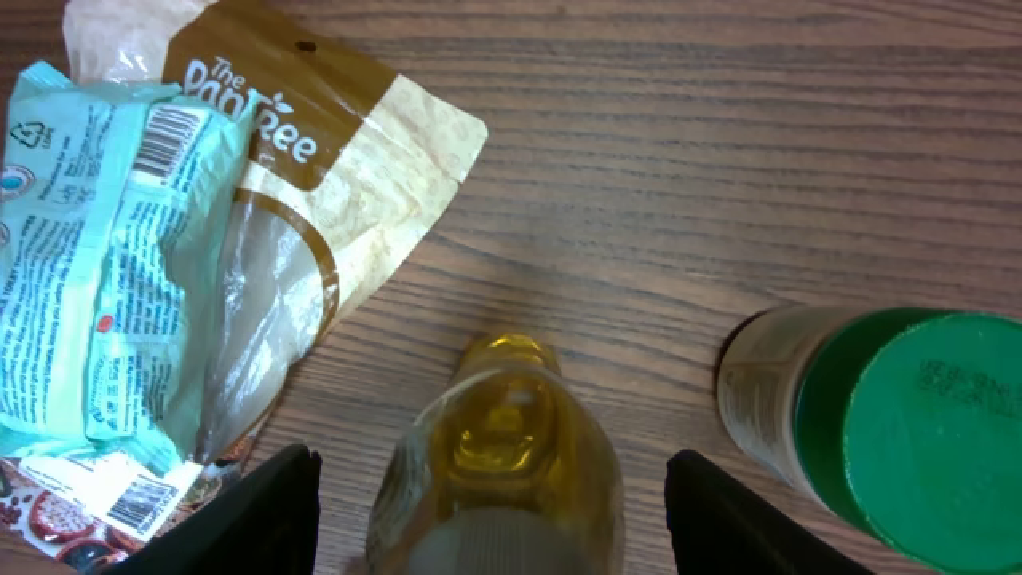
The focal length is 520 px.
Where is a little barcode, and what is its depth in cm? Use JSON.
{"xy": [139, 505], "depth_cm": 18.0}
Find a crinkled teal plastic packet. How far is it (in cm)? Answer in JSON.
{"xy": [125, 157], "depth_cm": 15.8}
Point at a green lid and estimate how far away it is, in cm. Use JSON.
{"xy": [911, 396], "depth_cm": 12.7}
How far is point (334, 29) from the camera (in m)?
0.217
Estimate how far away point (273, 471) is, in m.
0.080
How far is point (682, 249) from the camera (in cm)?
21.2
